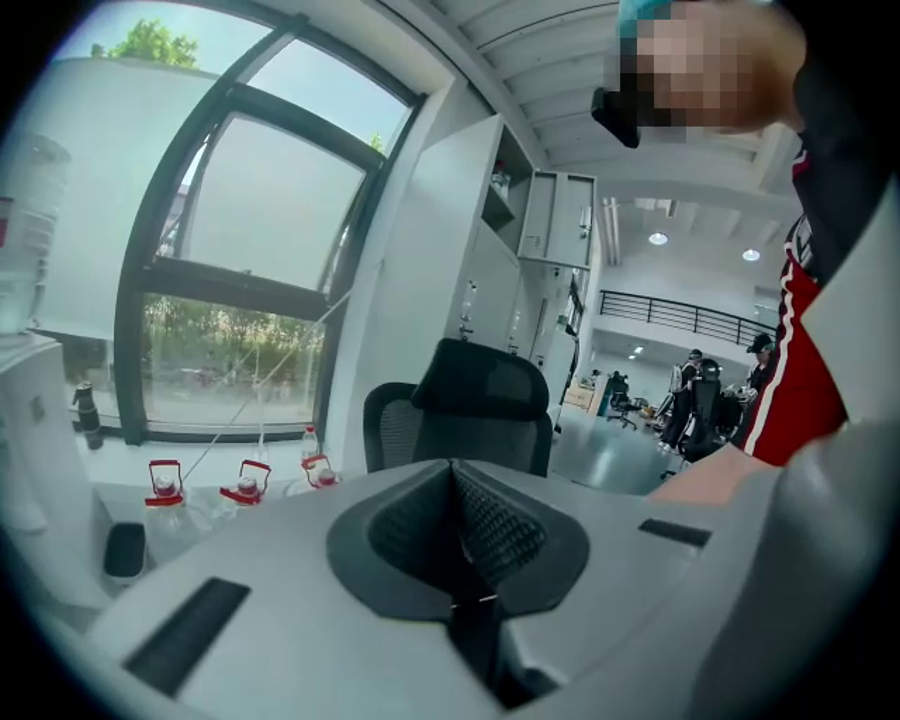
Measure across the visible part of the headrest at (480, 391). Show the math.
Physical span ≈ 17.4 cm
Endpoints: (477, 416), (488, 347)
Span in pixels = √((488 - 477)² + (416 - 347)²) = 70 px
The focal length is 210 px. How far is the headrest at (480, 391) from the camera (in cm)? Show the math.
Distance = focal length · physical span / span in pixels = 210 · 17.4 / 70 = 52.2 cm
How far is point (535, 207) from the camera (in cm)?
71.1
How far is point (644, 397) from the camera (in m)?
4.36
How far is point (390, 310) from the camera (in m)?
0.70
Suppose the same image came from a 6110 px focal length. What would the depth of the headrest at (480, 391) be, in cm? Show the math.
Distance = focal length · physical span / span in pixels = 6110 · 17.4 / 70 = 1518.8 cm
